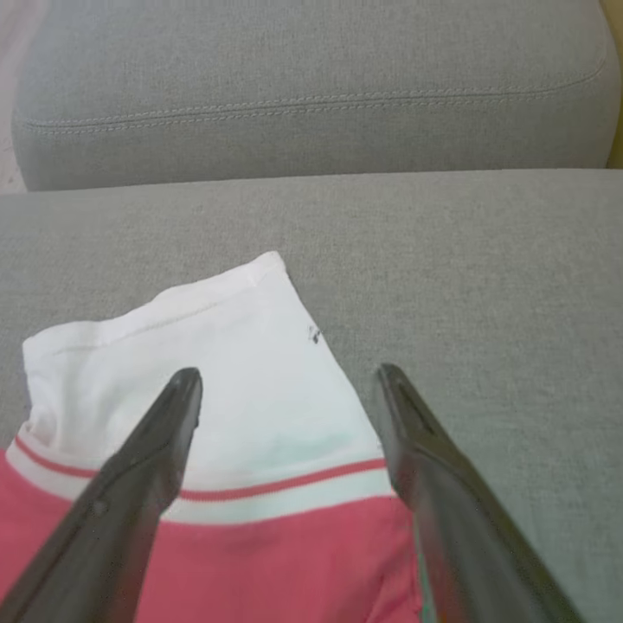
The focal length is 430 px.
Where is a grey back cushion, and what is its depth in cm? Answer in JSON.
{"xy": [315, 86], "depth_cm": 33.8}
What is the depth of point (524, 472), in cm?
16.5
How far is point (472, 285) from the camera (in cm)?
20.7
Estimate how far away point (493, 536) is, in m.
0.067
